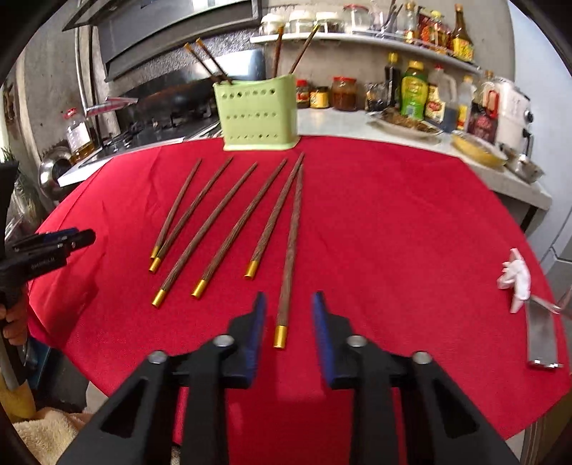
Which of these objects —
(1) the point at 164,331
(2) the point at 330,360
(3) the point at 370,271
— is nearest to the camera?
(2) the point at 330,360

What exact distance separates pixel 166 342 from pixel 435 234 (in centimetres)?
26.8

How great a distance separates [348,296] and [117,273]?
226mm

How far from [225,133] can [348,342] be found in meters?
0.406

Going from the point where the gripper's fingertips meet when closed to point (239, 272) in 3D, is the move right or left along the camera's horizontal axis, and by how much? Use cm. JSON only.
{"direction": "left", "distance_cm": 4.2}

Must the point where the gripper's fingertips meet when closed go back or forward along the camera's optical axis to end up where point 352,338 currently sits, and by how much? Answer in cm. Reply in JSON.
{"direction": "back", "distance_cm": 5.2}

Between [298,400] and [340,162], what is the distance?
313 millimetres

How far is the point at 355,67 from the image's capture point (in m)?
0.585

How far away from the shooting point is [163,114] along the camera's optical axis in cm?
55.3

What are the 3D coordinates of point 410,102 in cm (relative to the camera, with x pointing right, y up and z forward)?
(43.7, 50.5, 57.6)

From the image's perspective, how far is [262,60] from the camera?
2.044 ft

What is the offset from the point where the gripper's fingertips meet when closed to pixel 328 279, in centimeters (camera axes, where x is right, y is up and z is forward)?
(3.0, 0.9, 3.9)

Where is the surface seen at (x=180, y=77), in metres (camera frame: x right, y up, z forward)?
(-0.486, 0.751, 0.684)

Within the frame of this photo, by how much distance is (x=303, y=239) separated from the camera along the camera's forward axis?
20.1 centimetres

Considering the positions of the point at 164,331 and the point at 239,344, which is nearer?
the point at 239,344

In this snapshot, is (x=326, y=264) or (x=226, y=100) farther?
(x=226, y=100)

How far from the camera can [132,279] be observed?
0.173 metres

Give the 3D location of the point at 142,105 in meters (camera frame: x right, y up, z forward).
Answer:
(-0.463, 0.439, 0.475)

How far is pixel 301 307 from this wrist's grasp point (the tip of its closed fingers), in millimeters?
26

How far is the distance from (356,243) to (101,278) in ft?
0.884

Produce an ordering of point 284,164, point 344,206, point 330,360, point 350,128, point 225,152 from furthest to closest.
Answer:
point 350,128
point 225,152
point 284,164
point 344,206
point 330,360

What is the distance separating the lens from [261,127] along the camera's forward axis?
34.4cm

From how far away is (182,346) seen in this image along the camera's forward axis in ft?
0.430

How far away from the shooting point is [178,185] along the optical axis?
0.298 m

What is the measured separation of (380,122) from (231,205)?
0.453 m

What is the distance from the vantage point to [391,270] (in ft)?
0.557
